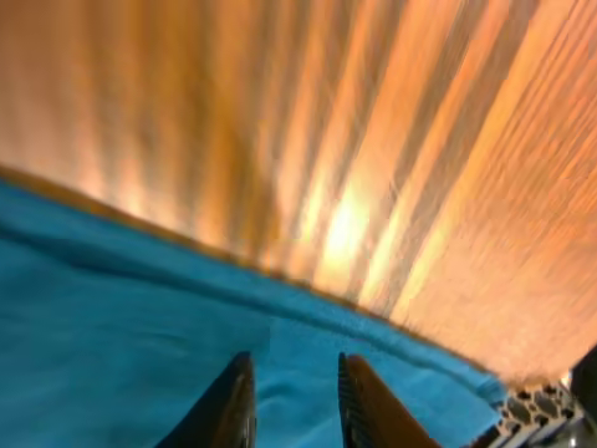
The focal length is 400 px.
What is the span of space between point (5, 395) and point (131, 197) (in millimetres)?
71

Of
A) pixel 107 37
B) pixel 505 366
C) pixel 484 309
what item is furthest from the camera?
pixel 505 366

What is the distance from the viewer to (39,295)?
0.301 feet

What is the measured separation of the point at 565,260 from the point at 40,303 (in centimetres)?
16.9

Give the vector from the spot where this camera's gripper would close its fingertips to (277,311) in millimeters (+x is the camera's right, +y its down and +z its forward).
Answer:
(-8, -9, 25)

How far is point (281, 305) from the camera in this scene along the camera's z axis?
0.388 ft

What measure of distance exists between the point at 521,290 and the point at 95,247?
0.147 meters

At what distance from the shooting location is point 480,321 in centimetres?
15.8

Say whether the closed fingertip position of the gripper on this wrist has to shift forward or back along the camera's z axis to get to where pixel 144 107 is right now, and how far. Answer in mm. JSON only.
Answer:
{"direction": "back", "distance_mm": 21}

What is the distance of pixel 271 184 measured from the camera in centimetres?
9.1

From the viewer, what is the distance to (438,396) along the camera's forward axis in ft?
0.587

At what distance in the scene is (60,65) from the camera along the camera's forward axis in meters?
0.066

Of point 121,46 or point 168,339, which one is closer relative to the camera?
point 121,46

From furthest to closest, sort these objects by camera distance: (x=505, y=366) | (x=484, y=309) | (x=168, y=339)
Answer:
(x=505, y=366)
(x=484, y=309)
(x=168, y=339)

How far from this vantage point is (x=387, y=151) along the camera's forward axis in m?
0.094

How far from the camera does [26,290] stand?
0.090 meters

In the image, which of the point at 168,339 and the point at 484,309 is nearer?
the point at 168,339

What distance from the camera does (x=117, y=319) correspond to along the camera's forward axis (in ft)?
0.340

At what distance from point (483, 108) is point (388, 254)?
0.046m

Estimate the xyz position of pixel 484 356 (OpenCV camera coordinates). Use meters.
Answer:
(0.084, 0.060, 0.180)

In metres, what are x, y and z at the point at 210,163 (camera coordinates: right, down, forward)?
(-0.018, -0.012, 0.084)

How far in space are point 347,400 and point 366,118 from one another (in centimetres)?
5.9

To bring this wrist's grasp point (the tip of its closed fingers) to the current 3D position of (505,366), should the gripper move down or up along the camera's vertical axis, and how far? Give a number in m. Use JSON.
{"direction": "down", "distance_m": 0.035}

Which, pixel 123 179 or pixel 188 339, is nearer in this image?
pixel 123 179

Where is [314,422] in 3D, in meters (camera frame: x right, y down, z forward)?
(0.006, 0.080, 0.161)

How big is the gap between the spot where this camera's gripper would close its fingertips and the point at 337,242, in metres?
0.034

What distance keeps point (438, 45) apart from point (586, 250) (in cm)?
11.4
